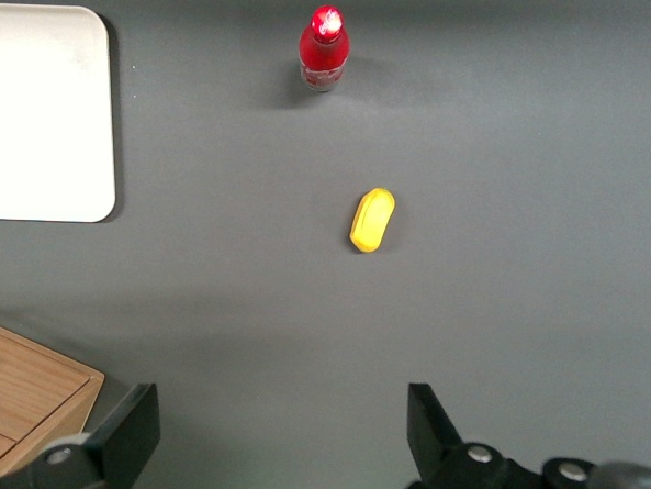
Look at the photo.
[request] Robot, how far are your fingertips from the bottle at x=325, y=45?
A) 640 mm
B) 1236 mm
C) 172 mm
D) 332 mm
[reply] D) 332 mm
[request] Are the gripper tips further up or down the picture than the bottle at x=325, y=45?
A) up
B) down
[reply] B) down
